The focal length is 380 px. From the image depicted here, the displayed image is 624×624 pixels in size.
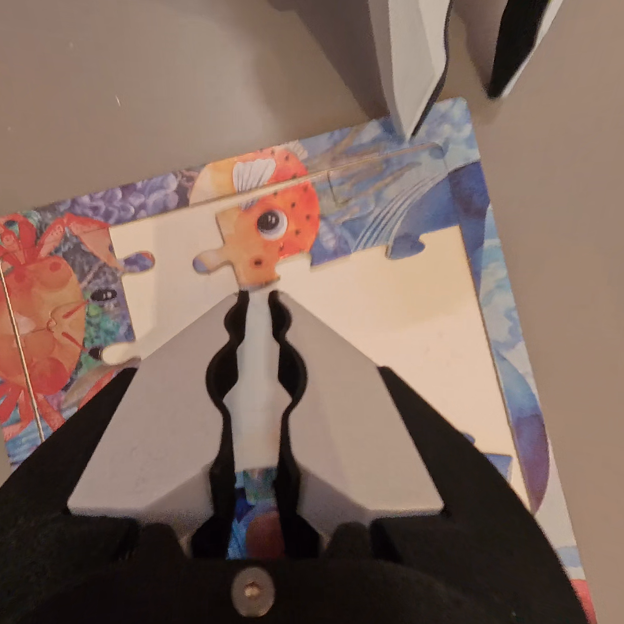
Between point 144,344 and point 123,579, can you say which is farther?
point 144,344

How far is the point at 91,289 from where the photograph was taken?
0.145 metres

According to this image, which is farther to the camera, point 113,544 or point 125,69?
point 125,69

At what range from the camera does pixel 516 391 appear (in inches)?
6.53

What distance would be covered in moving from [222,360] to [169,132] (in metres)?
0.111

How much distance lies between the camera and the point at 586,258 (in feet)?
0.566

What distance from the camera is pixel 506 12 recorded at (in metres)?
0.151

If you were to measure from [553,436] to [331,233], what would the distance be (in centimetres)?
12.2

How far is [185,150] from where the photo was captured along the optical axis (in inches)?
6.05

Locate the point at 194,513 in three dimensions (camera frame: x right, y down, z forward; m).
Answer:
(-0.022, 0.037, 0.066)

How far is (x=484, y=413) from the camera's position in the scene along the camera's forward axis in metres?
0.164

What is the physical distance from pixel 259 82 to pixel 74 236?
10.0 centimetres

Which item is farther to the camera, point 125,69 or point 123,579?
point 125,69

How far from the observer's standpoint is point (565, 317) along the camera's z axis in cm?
17.0

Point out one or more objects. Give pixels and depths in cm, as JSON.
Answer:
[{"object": "puzzle tray", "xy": [489, 300], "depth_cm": 16.7}]

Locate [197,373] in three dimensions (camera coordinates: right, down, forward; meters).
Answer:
(-0.029, 0.015, 0.088)

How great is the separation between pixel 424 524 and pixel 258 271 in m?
0.113

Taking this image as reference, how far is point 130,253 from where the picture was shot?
0.148 meters
